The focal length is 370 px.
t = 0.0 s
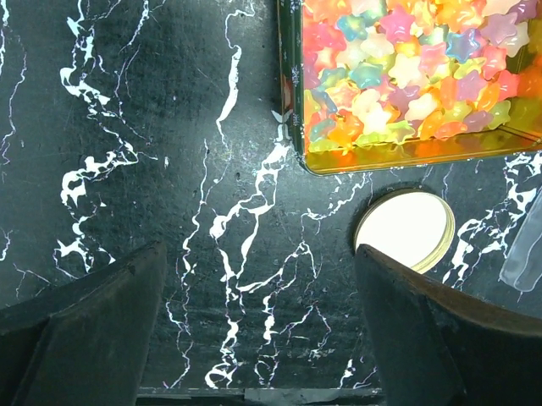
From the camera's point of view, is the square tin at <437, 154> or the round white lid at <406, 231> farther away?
the round white lid
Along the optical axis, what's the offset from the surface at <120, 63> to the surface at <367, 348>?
approx. 5.8 inches
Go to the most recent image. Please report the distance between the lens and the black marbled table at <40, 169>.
approx. 9.5 inches
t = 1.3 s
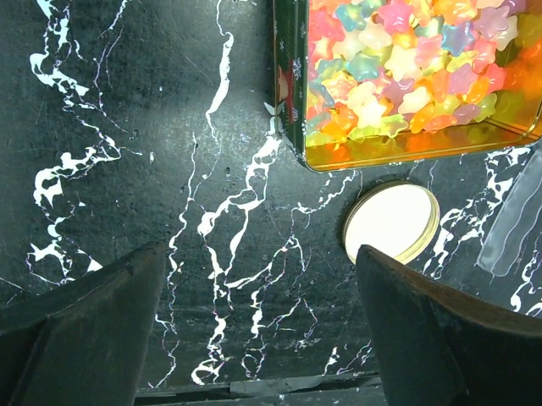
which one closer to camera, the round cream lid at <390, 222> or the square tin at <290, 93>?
the square tin
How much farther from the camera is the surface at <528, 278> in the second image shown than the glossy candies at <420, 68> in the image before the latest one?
6.6 inches
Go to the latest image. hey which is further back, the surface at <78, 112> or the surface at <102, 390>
the surface at <78, 112>
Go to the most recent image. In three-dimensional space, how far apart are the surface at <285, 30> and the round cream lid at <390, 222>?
approx. 7.2 inches
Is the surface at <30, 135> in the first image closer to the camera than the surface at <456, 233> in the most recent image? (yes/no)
yes
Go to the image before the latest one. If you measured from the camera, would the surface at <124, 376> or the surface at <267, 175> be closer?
the surface at <124, 376>
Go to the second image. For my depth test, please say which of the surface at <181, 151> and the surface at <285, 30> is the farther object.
the surface at <181, 151>
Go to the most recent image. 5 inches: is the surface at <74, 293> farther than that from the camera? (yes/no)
no
